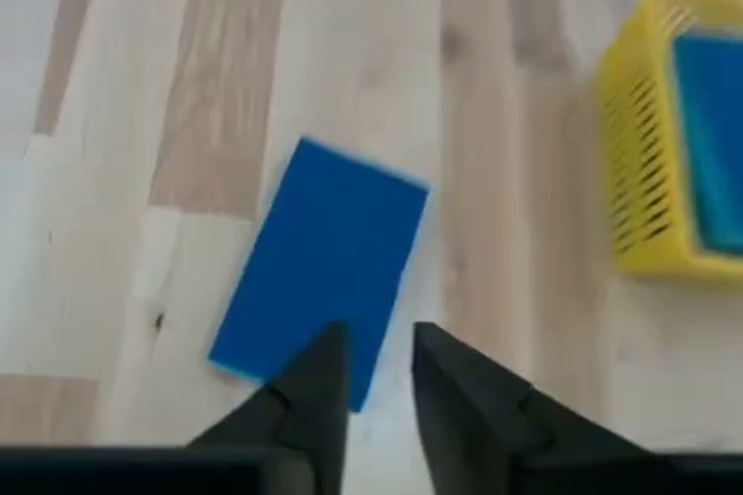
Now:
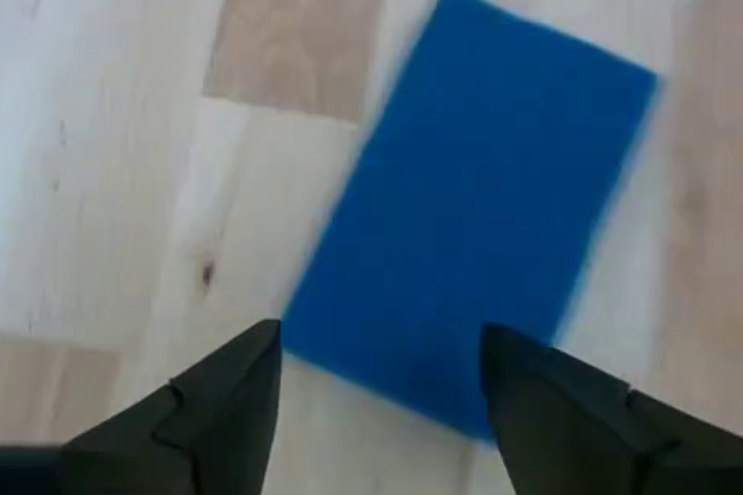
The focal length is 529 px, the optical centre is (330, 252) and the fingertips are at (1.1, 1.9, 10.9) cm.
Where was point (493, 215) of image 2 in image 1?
[339, 273]
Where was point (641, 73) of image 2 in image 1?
[419, 190]
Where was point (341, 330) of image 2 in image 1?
[252, 349]
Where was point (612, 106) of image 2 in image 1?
[402, 209]
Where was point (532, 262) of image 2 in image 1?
[364, 300]
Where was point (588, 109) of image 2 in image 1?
[389, 210]
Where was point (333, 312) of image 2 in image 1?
[246, 338]
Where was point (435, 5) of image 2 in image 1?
[294, 149]
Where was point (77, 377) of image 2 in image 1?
[67, 399]
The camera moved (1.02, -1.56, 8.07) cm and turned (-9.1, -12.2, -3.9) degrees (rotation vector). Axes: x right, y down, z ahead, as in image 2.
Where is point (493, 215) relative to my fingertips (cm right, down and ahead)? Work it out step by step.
Same point in image 1: (339, 273)
Lens distortion: small
Without the rotation = (339, 273) rotated by (9.1, 12.2, 3.9) degrees = (456, 192)
Shift in x = 456 - 493 = -37 px
Pixels from centre = 456 - 330 = 126 px
Depth = (focal length * move right - pixels from centre * move ahead) / shift = (529 * 1.02 - 126 * 8.07) / (-37) = (539.58 - 1016.82) / (-37) = -477.24 / (-37) = 12.9 cm
Right of the camera = (x - centre x) * depth / focal length = (493 - 330) * 12.9 / 529 = 4.0 cm
Down from the camera = (y - centre y) * depth / focal length = (215 - 252) * 12.9 / 529 = -0.9 cm
Offset = (right, down, depth) - fingertips = (4.0, -0.9, 12.9) - (1.1, 1.9, 10.9) = (2.9, -2.8, 2.0) cm
Between the fingers? no
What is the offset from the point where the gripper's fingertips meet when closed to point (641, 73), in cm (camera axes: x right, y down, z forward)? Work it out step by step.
Same point in image 1: (419, 190)
Lens distortion: small
Without the rotation = (419, 190) rotated by (9.1, 12.2, 3.9) degrees = (554, 106)
Shift in x = 554 - 641 = -87 px
Pixels from centre = 554 - 330 = 224 px
Depth = (focal length * move right - pixels from centre * move ahead) / shift = (529 * 1.02 - 224 * 8.07) / (-87) = (539.58 - 1807.68) / (-87) = -1268.1 / (-87) = 14.6 cm
Right of the camera = (x - centre x) * depth / focal length = (641 - 330) * 14.6 / 529 = 8.6 cm
Down from the camera = (y - centre y) * depth / focal length = (73 - 252) * 14.6 / 529 = -4.9 cm
Offset = (right, down, depth) - fingertips = (8.6, -4.9, 14.6) - (1.1, 1.9, 10.9) = (7.5, -6.8, 3.7) cm
Between the fingers? no
